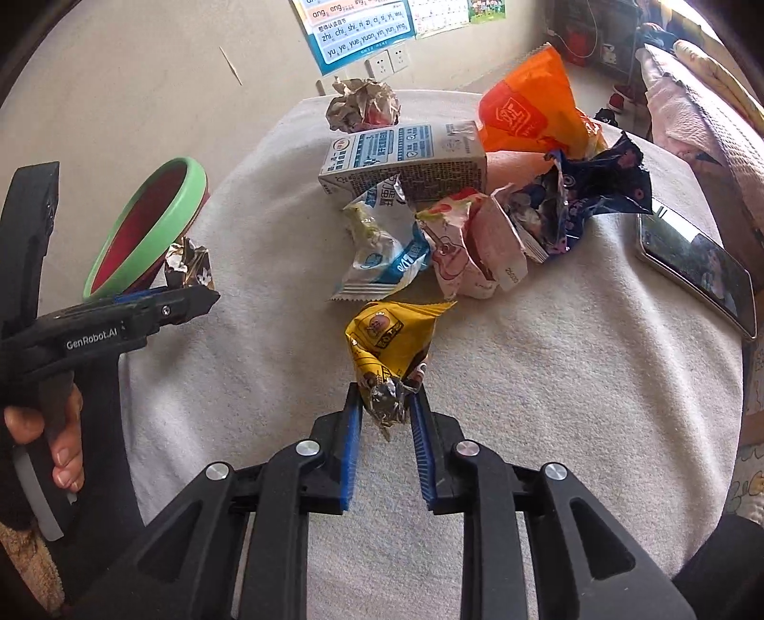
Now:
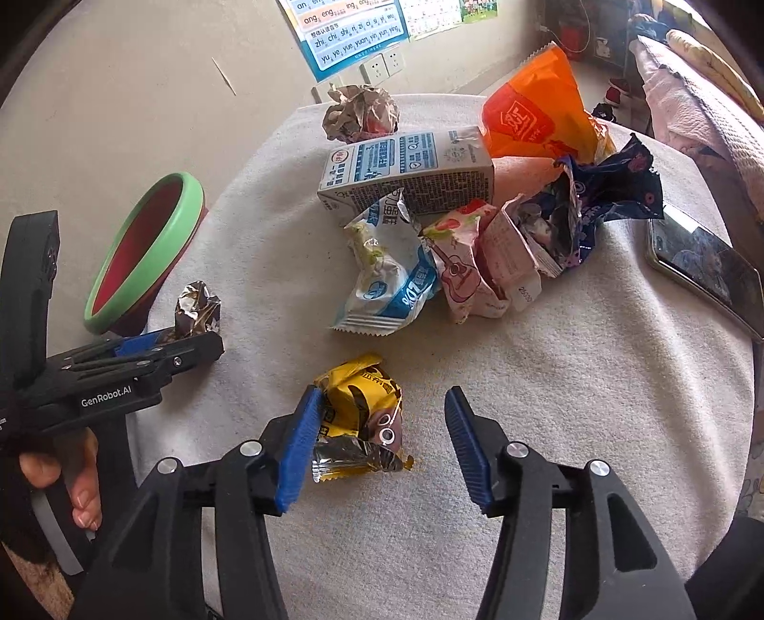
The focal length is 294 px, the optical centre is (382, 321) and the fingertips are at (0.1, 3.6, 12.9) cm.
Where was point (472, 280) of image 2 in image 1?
[461, 259]
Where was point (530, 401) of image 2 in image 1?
[515, 379]
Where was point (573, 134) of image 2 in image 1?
[565, 131]
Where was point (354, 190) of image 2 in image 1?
[353, 175]
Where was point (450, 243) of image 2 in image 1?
[442, 225]
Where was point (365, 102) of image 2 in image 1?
[368, 94]
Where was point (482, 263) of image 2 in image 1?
[471, 245]
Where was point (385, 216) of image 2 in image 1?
[382, 198]
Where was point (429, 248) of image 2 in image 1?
[421, 229]
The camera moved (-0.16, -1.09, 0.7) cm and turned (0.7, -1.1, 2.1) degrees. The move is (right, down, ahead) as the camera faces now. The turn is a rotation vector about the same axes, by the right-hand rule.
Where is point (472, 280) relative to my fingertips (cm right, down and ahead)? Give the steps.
Same point in image 1: (461, 259)
Lens distortion: small
Corrected for the turn = (461, 259) rotated by (-0.7, 1.1, -2.1) degrees = (465, 259)
Shift in y = 259 − 280 = -21 px
Pixels from centre = 259 − 321 = -62 px
Depth = (focal length × move down − pixels from centre × move ahead) ÷ shift = (294 × (-1.09) − (-62) × 0.7) ÷ (-21) = (-320.46 − (-43.4)) ÷ (-21) = -277.06 ÷ (-21) = 13.2 cm
Right of the camera ≈ 4.2 cm
Down from the camera ≈ -1.9 cm
From the fingertips = (right, down, depth) − fingertips = (4.2, -1.9, 13.2) − (0.1, 3.6, 12.9) = (4.1, -5.5, 0.3) cm
Is that point where the fingertips would close? no
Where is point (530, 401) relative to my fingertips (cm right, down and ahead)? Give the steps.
Same point in image 1: (515, 379)
Lens distortion: too large to triangulate
Depth ≈ 13.0 cm
Right of the camera ≈ 7.4 cm
Down from the camera ≈ 4.0 cm
From the fingertips = (right, down, depth) − fingertips = (7.4, 4.0, 13.0) − (0.1, 3.6, 12.9) = (7.3, 0.4, 0.1) cm
Is that point where the fingertips would close? no
